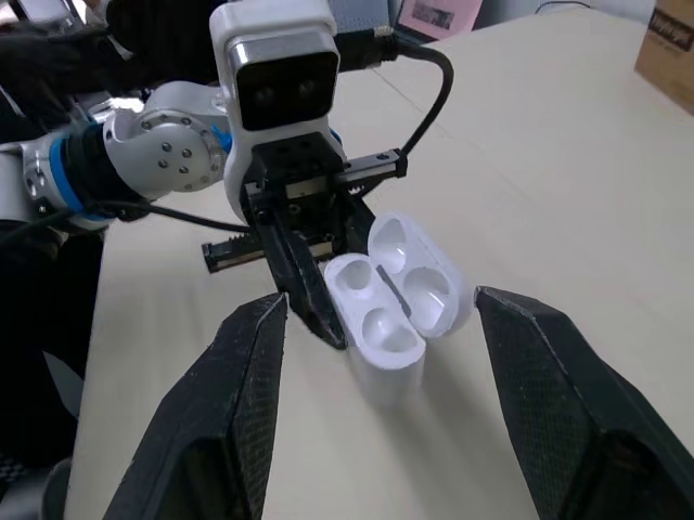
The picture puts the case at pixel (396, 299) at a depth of 0.132 m.
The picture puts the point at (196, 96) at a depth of 0.251 m.
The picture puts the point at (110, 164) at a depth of 0.261 m.
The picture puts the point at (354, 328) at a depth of 0.125 m.
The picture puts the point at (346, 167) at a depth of 0.200 m.
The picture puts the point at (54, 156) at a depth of 0.260 m.
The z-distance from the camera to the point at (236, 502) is 0.065 m.
